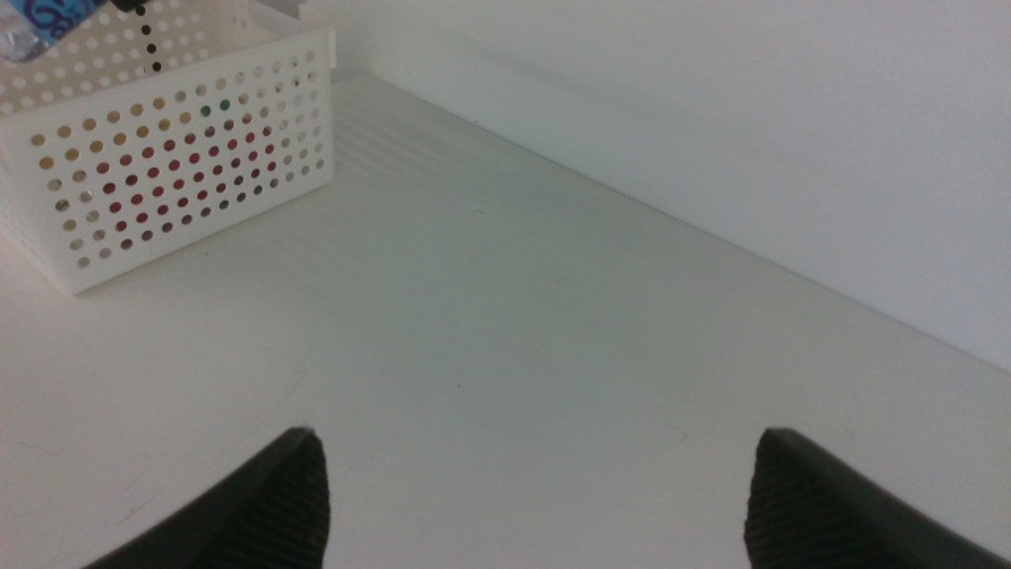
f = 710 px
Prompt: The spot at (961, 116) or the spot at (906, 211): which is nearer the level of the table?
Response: the spot at (906, 211)

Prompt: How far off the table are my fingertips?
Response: 9.3 in

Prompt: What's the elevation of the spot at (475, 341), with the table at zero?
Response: 0.0 in

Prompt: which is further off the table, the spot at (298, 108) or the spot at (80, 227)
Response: the spot at (298, 108)

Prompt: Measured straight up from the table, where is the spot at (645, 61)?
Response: 5.1 in

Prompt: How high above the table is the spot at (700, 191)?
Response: 1.5 in

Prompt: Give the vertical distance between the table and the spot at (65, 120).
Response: 5.2 in

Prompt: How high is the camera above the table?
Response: 13.1 in

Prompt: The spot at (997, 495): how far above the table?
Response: 0.0 in

